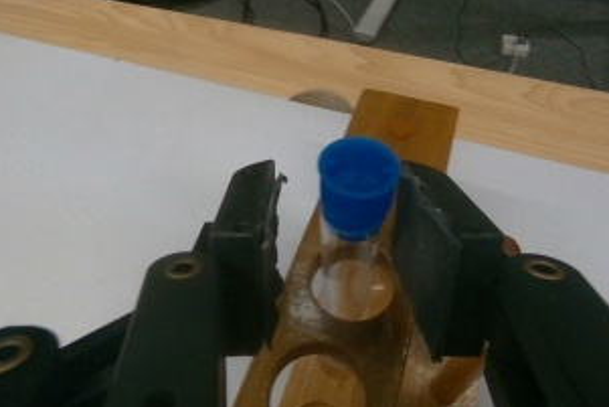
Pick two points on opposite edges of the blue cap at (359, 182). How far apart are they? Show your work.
Real size ~ 1.8 cm
Opposite edges: (359, 138), (359, 239)
Apparent size = 239 - 138 = 101 px
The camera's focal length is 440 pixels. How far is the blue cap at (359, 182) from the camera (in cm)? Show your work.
Depth = focal length * real size / apparent size = 440 * 1.8 / 101 = 7.8 cm
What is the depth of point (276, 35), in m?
0.368
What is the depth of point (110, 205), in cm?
24.2
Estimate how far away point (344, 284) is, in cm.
10.8
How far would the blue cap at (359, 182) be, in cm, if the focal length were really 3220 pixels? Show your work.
Depth = focal length * real size / apparent size = 3220 * 1.8 / 101 = 57.4 cm
